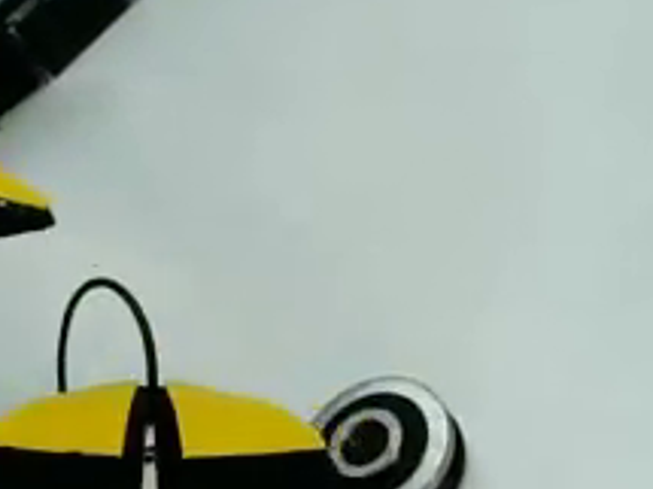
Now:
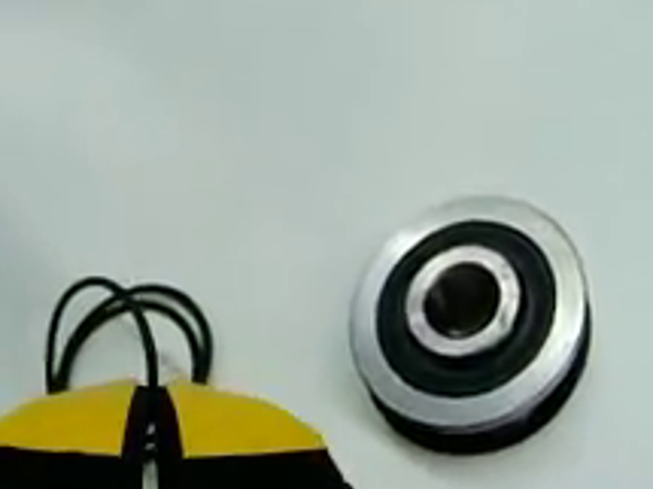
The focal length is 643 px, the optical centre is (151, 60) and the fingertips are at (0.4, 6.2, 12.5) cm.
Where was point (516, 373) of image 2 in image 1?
[399, 486]
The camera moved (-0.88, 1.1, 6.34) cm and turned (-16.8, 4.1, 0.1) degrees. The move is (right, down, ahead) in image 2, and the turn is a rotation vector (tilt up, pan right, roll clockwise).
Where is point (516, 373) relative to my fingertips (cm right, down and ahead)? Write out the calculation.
Match in image 1: (399, 486)
Lens distortion: large, but it mostly cancels out here
Without the rotation = (399, 486) rotated by (16.8, -4.1, -0.1) degrees = (320, 247)
Parallax in x = 320 - 516 = -196 px
Pixels from centre = 320 - 151 = 169 px
Depth = (focal length · move right - pixels from centre · move ahead) / parallax = (643 · (-0.88) - 169 · 6.34) / (-196) = (-565.84 - 1071.46) / (-196) = -1637.3 / (-196) = 8.4 cm
Right of the camera ≈ 6.0 cm
Down from the camera ≈ 5.1 cm
From the fingertips = (right, down, depth) - fingertips = (6.0, 5.1, 8.4) - (0.4, 6.2, 12.5) = (5.6, -1.1, -4.1) cm
Is that point where the fingertips would close? no
